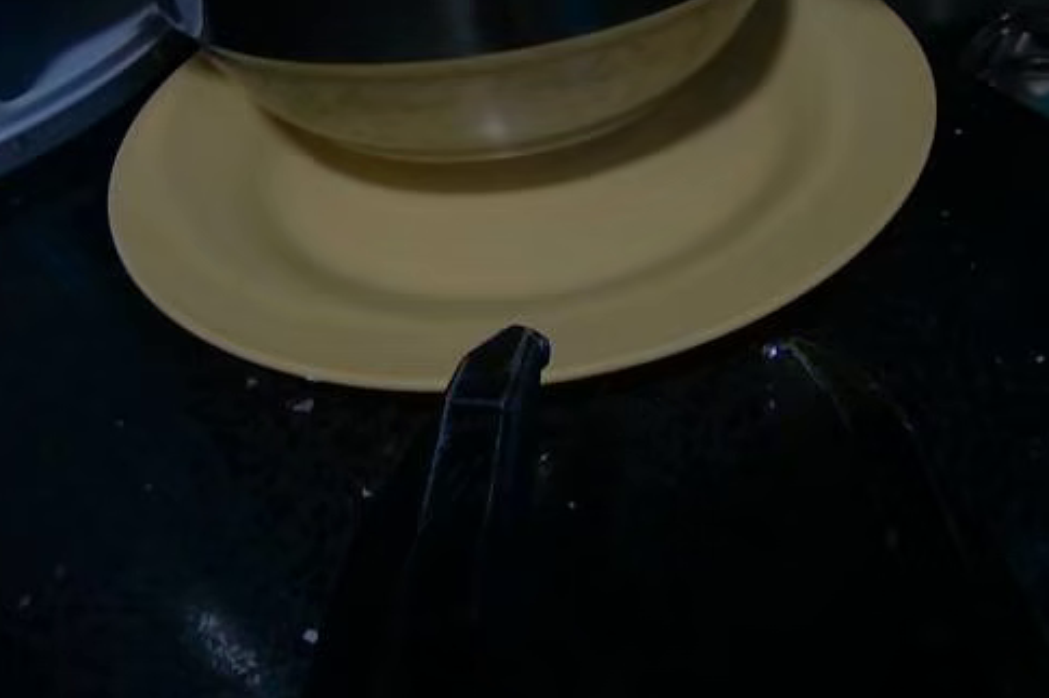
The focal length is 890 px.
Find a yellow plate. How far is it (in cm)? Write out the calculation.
Pixel: (641, 243)
Edge pixels: (127, 266), (934, 121)
Span in the image = √((934 - 127)² + (266 - 121)²) = 820 px
True span ≈ 19.2 cm
Depth = focal length × true span / span in the image = 890 × 19.2 / 820 = 20.8 cm
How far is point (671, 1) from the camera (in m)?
0.18
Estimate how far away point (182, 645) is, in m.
0.15
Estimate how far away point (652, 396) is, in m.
0.17
